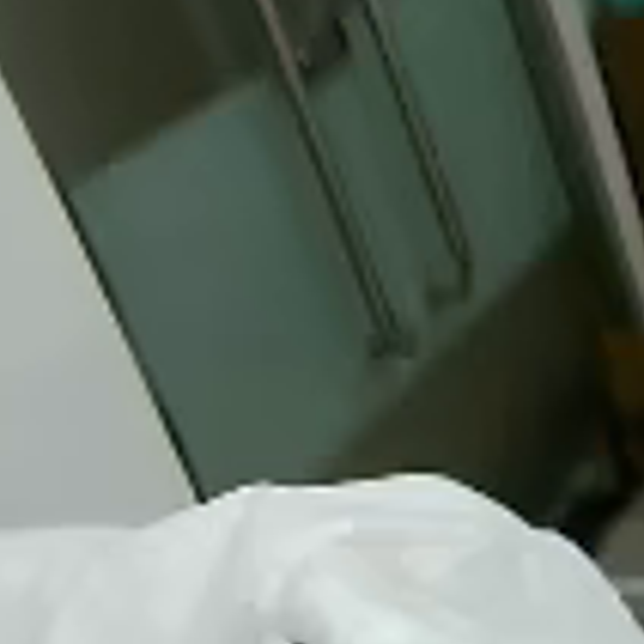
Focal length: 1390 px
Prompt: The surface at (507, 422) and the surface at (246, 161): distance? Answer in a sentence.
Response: They're about 0.86 meters apart.

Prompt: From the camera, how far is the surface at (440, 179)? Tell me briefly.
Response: Roughly 2.68 meters from the viewpoint.

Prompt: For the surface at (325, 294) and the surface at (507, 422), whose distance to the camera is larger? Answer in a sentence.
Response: The surface at (507, 422) is the farther one.

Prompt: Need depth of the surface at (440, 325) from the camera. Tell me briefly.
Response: Close to 2.66 meters.

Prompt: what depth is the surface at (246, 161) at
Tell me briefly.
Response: Somewhere near 2.28 meters.

